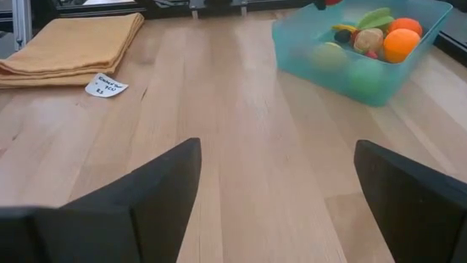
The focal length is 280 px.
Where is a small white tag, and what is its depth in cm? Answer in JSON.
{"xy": [104, 87], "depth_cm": 39.3}
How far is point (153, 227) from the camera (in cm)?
6.7
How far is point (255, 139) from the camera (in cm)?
31.2
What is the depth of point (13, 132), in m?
0.328
